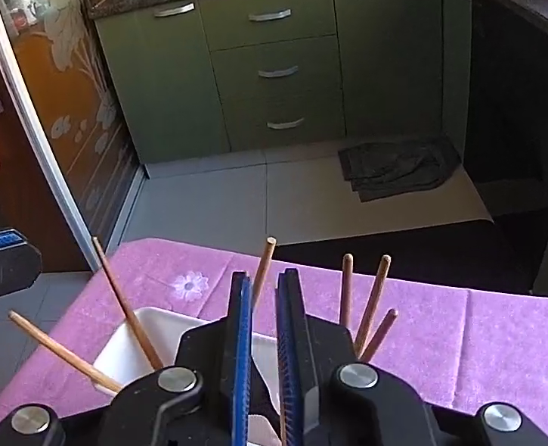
### Which of point [261, 204] or point [269, 21] is the shorter distance from the camera?
point [269, 21]

### Point [126, 154] — depth? I need it in cm. Round it. Spell it out.
one hundred eighty-two centimetres

### Point [261, 179] and point [447, 201]: which of them is farther from the lens?
point [261, 179]

### Next: point [400, 26] or point [262, 194], which is closer to the camera?
point [400, 26]

### How much distance lies between point [126, 154] and point [269, 21], point to point? I need it in cm. Round it. Spell it out.
seventy-nine centimetres

